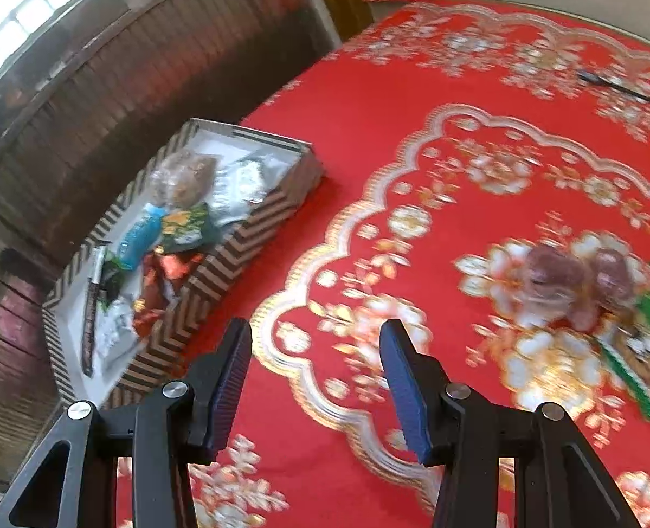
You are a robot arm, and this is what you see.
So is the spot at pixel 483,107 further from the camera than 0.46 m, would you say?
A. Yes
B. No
B
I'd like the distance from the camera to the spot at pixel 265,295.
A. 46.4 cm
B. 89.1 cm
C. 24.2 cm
C
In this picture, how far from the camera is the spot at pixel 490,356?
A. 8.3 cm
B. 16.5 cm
B
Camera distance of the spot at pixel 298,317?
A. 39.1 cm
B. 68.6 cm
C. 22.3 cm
C
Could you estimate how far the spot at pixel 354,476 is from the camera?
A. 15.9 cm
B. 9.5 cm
A
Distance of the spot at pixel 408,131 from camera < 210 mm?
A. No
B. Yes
A
